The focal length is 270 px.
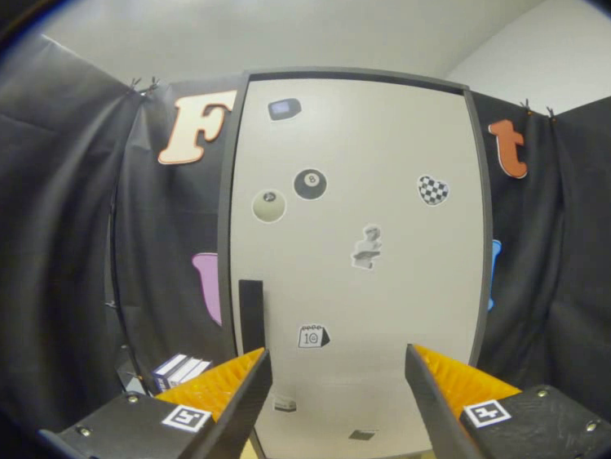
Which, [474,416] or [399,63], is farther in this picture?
[399,63]

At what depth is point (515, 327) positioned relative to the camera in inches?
29.63

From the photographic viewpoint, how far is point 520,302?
751 mm

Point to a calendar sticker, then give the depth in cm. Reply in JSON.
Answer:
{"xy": [312, 336], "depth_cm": 32.6}

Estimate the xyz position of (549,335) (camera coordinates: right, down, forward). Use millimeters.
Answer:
(1036, 514, 697)

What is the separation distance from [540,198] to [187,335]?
1.459m

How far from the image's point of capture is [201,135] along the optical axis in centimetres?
81.2

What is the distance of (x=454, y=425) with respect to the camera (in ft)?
0.176

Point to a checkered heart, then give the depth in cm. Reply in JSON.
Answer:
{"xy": [432, 189], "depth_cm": 32.8}

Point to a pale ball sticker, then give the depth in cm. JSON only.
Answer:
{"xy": [268, 206], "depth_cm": 33.8}

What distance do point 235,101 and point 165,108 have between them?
728 millimetres

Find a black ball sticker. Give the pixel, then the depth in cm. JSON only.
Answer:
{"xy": [310, 184], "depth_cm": 33.8}

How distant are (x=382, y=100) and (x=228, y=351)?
0.471 metres

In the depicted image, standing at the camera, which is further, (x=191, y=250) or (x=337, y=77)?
(x=191, y=250)

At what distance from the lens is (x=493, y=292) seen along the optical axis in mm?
769

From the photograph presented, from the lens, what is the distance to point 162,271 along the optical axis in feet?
2.609

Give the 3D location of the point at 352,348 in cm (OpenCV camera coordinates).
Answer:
(6.0, 18.3, 32.3)

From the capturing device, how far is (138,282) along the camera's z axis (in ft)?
2.574

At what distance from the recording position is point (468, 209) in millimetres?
323

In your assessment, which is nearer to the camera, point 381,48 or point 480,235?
point 480,235

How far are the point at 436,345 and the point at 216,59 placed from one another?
8.768 ft
